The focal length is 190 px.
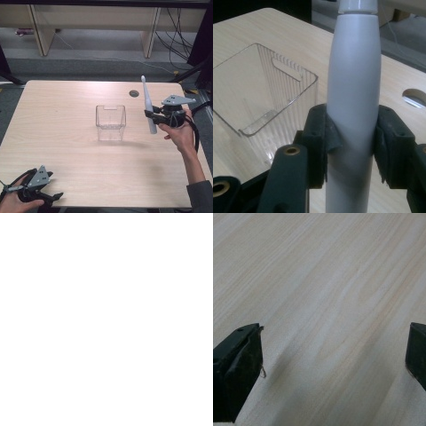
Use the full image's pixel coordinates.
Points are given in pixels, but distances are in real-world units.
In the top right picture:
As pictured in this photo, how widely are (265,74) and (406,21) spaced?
7.136ft

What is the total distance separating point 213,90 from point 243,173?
4.31 inches

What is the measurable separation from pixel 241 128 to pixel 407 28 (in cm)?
205.0

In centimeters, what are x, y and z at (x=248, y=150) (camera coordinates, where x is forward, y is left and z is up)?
(21.2, 7.5, -4.7)

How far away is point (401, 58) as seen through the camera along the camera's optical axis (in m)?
1.531

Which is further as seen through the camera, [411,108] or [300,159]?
[411,108]

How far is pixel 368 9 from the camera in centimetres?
7.5

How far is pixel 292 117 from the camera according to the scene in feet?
0.639

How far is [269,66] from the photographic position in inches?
10.02

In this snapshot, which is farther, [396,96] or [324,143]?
[396,96]

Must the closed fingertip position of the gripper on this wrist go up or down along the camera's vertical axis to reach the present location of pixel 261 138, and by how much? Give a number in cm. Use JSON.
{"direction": "down", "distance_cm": 2.2}

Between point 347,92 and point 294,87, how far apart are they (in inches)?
6.66

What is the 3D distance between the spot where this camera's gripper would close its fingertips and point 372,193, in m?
0.163

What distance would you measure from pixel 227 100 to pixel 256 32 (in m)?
0.323

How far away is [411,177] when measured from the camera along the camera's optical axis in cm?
6.8

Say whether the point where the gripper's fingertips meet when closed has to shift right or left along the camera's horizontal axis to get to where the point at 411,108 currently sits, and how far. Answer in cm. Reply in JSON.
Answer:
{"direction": "right", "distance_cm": 14.2}

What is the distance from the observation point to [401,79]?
37.5cm

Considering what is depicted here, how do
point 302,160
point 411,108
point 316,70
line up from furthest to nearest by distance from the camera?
point 316,70
point 411,108
point 302,160

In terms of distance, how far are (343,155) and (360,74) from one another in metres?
0.038

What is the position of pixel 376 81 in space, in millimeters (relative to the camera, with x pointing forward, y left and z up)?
(82, -25, 11)

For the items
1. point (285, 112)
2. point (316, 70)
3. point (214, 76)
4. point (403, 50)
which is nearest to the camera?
point (285, 112)

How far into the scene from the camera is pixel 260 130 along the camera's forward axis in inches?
6.56

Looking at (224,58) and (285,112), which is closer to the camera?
(285,112)

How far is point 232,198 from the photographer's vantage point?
0.180ft

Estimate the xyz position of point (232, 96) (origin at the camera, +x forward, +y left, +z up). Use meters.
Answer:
(0.257, 0.112, 0.013)

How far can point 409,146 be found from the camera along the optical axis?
0.069 m

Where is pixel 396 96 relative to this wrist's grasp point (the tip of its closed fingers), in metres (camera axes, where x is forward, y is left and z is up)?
(0.231, -0.124, 0.025)
